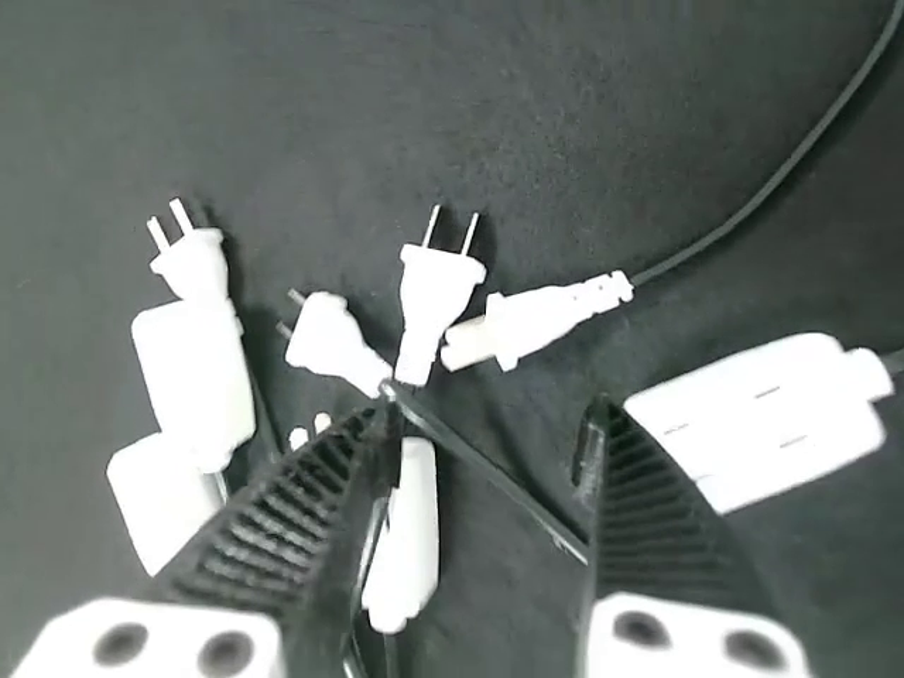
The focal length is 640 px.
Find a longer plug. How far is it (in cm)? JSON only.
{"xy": [187, 264], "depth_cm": 22.1}
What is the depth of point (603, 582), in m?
0.083
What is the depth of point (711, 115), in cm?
15.5
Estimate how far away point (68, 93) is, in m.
0.246
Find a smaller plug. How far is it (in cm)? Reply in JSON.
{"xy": [332, 339], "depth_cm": 19.4}
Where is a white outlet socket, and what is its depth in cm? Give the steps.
Location: (770, 418)
Endpoints: (741, 352), (795, 485)
Size in pixels = √((795 − 741)² + (485 − 352)²) = 144 px
True size ≈ 3.1 cm
Depth = focal length × true size ÷ size in pixels = 640 × 3.1 ÷ 144 = 13.8 cm
